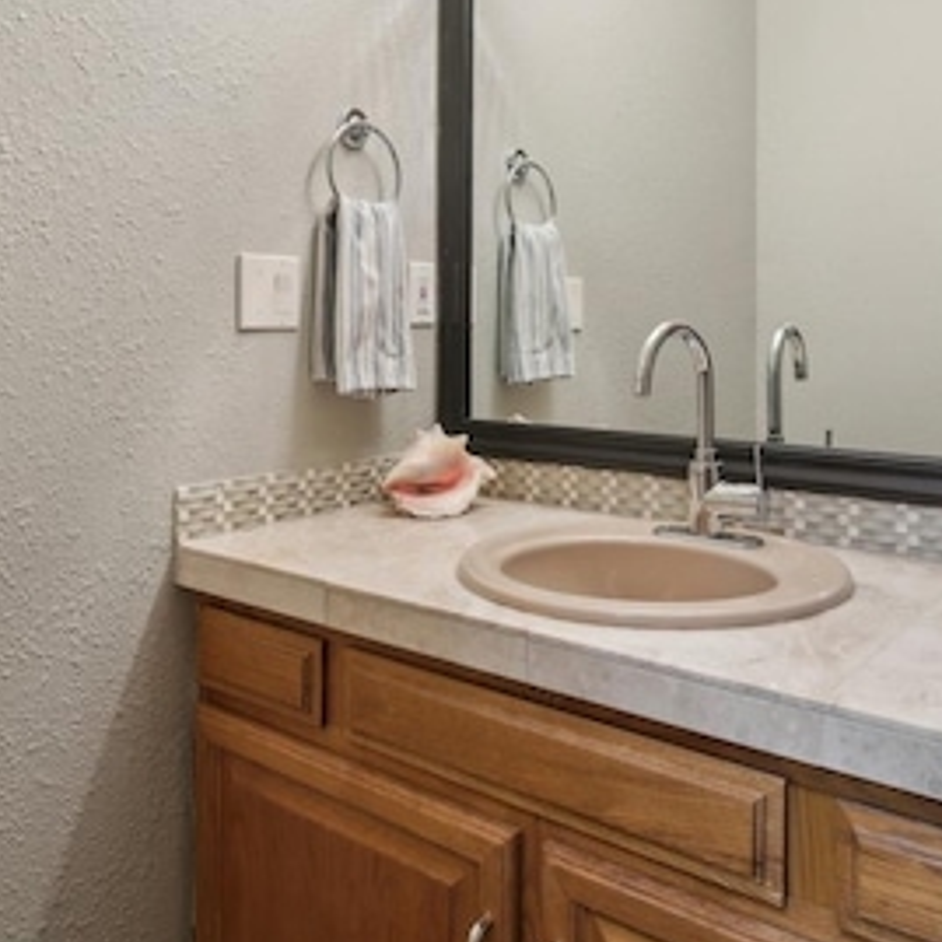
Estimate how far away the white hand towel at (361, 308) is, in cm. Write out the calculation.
Endpoints: (357, 197), (370, 397)
Real size: about 32.5 cm
Apparent size = sqrt((370 - 357)^2 + (397 - 197)^2) = 200 px
Focal length: about 950 px
Distance = focal length * real size / apparent size = 950 * 32.5 / 200 = 154.4 cm
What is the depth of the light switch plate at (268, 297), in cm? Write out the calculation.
Endpoints: (266, 253), (266, 333)
Real size: about 12.4 cm
Apparent size = 333 - 253 = 80 px
Distance = focal length * real size / apparent size = 950 * 12.4 / 80 = 147.2 cm
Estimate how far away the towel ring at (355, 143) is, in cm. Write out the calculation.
Endpoints: (349, 109), (397, 200)
Real size: about 17.3 cm
Apparent size = sqrt((397 - 349)^2 + (200 - 109)^2) = 103 px
Distance = focal length * real size / apparent size = 950 * 17.3 / 103 = 159.6 cm
